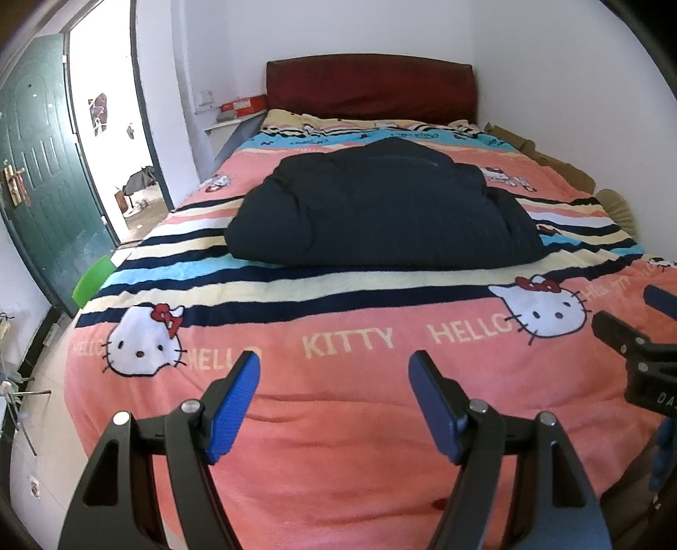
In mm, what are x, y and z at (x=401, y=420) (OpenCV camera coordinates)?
(59, 119, 201)

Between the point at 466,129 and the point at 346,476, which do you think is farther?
the point at 466,129

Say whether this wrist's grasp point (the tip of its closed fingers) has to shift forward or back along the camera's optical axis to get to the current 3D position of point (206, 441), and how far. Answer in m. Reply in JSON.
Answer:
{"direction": "back", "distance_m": 0.070}

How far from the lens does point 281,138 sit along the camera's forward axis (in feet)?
3.926

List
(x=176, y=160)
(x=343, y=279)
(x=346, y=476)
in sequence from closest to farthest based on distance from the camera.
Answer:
(x=346, y=476), (x=343, y=279), (x=176, y=160)

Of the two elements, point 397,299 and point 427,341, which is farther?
point 397,299

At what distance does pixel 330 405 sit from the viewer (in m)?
0.219

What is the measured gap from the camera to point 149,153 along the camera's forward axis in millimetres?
1065

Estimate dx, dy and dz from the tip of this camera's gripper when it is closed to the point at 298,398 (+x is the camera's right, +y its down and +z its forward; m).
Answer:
(-0.035, 0.074, 0.101)

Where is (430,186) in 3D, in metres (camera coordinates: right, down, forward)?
(0.140, -0.145, 0.343)

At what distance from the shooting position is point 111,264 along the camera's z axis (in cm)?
71.3

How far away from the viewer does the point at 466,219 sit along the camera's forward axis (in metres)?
0.338

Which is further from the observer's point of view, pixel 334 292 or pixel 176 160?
pixel 176 160

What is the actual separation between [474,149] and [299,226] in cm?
113.4

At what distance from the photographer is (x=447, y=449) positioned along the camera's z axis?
2.53 inches

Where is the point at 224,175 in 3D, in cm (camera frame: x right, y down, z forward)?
(-39.3, -39.1, 81.2)

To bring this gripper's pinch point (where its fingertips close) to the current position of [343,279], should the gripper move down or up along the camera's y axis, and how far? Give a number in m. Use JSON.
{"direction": "up", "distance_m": 0.043}

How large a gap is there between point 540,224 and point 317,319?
58.3cm

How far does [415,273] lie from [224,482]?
34.1cm

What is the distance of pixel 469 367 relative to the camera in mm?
231

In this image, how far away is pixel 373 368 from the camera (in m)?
0.241

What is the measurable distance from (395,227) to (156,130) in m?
1.457

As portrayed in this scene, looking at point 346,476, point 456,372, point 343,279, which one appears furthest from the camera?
point 343,279

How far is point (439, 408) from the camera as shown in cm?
7.6

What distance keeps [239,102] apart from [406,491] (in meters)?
1.847

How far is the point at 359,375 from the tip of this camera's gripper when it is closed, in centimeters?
12.1

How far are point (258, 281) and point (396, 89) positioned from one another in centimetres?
167.8
